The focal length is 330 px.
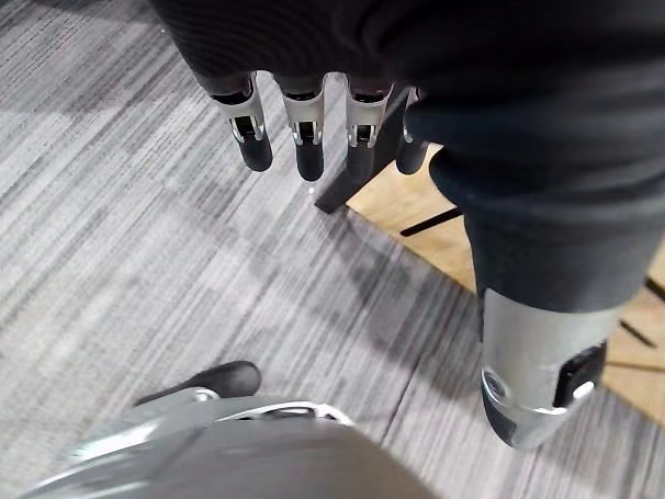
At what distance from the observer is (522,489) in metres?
0.599

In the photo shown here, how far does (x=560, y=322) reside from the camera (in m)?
0.067

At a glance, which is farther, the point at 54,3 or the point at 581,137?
the point at 54,3

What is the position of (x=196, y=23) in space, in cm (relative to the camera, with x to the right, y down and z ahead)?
(-3.2, -5.4, 8.2)

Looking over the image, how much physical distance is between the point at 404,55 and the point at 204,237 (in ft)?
1.773

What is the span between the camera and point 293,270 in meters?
0.576

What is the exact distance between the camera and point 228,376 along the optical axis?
1.579ft

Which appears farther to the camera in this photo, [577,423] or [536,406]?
[577,423]

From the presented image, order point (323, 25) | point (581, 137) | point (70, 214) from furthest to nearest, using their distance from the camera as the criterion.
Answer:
point (70, 214)
point (323, 25)
point (581, 137)

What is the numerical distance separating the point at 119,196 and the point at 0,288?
0.198 m

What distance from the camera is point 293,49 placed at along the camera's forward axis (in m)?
0.086

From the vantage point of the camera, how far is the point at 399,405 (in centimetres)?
56.9

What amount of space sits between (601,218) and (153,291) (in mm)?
567

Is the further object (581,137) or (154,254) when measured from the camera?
(154,254)

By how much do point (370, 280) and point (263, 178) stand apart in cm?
26.6

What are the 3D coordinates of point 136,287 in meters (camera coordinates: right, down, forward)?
(-0.297, 0.059, 0.511)

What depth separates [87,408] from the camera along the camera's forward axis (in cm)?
46.2

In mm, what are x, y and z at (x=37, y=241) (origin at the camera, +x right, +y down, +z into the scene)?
(-429, -11, 495)

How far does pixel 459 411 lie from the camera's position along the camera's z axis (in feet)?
1.959

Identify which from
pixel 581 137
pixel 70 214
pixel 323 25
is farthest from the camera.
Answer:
pixel 70 214

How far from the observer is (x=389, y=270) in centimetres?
61.4

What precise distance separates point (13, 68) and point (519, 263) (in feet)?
2.522

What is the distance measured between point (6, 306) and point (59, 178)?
0.653ft
